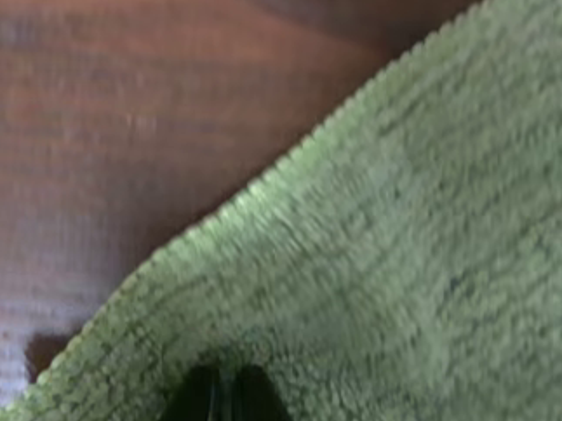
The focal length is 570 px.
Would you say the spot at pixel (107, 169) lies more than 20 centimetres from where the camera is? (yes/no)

No

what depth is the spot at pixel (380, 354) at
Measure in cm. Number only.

9.9

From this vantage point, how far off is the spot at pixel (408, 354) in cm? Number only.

10.0

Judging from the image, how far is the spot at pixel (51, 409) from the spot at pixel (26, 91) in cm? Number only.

5.6

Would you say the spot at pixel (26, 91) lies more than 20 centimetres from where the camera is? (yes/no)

No

